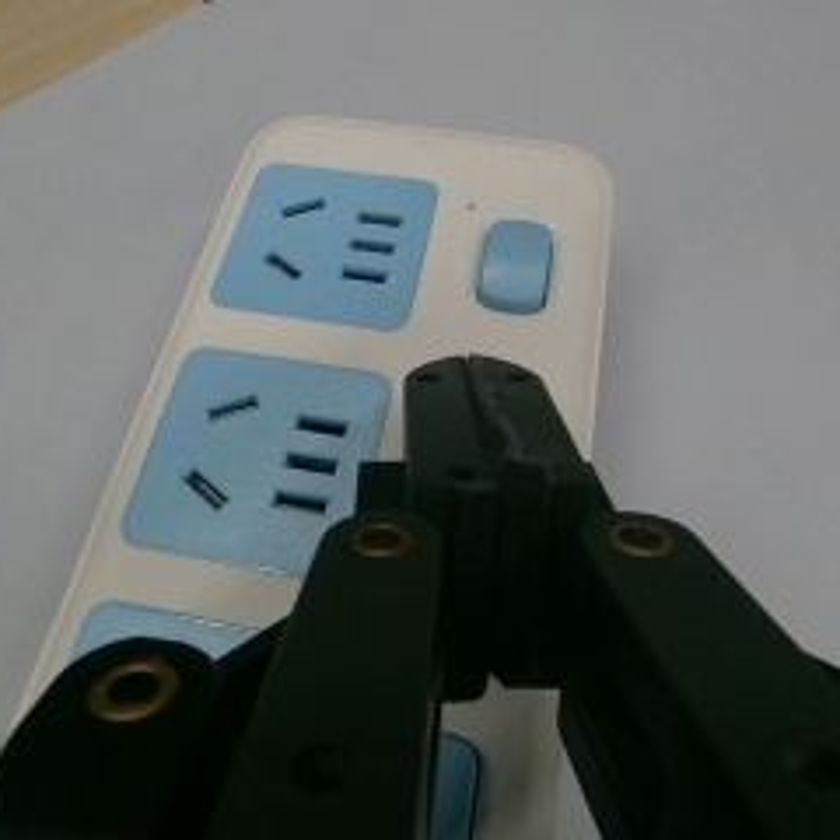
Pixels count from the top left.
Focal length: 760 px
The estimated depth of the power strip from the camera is 122 millimetres.
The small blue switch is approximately 12 millimetres in width.
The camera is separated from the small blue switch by 127 millimetres.
